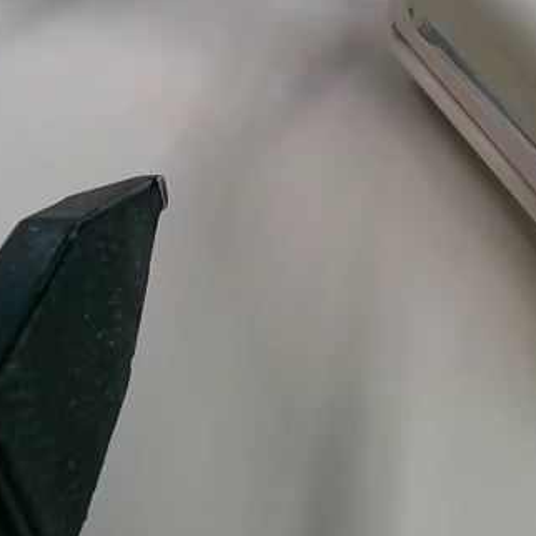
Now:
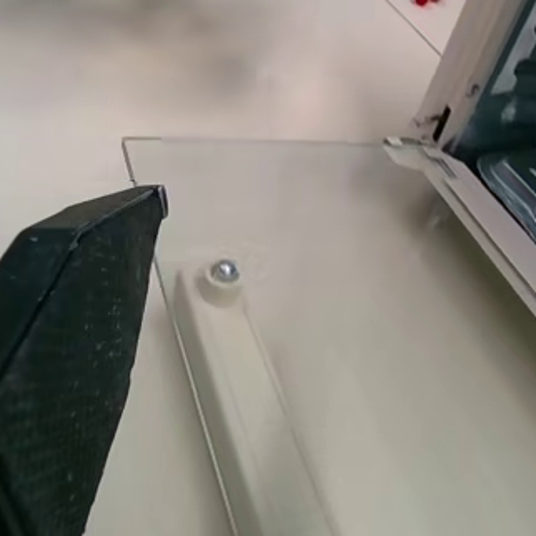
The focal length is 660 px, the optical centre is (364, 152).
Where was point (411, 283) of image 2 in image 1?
[389, 178]
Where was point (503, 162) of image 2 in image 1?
hidden
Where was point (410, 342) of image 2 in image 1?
[384, 239]
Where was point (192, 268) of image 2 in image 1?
hidden
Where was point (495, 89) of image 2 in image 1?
out of view
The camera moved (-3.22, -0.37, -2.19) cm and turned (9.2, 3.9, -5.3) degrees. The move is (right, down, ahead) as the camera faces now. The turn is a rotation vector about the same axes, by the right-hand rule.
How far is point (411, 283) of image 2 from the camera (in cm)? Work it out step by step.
In image 1: (389, 178)
Lens distortion: small
Without the rotation = (389, 178) rotated by (-9.2, -3.9, 5.3) degrees = (337, 286)
Shift in x = 337 - 411 = -74 px
Pixels from centre = 337 - 364 = -27 px
Depth = (focal length * move right - pixels from centre * move ahead) / shift = (660 * (-3.22) - (-27) * (-2.19)) / (-74) = (-2125.2 - 59.13) / (-74) = -2184.33 / (-74) = 29.5 cm
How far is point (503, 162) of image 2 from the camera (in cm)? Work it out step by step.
In image 1: hidden, so can't triangulate
Depth by eye: about 33.2 cm
